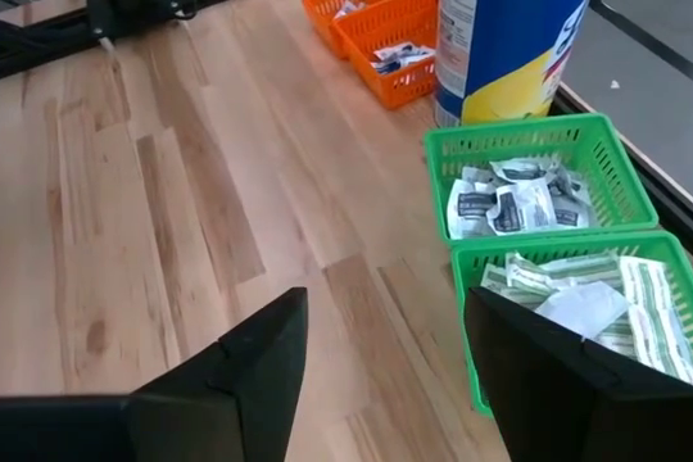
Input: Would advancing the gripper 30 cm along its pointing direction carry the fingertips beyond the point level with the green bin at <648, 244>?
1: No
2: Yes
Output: 2
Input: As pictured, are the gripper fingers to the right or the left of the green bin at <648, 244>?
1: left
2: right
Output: 1
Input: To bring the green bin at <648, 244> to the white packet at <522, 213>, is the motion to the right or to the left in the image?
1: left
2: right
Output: 1
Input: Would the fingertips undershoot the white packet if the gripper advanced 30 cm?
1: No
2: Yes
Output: 1
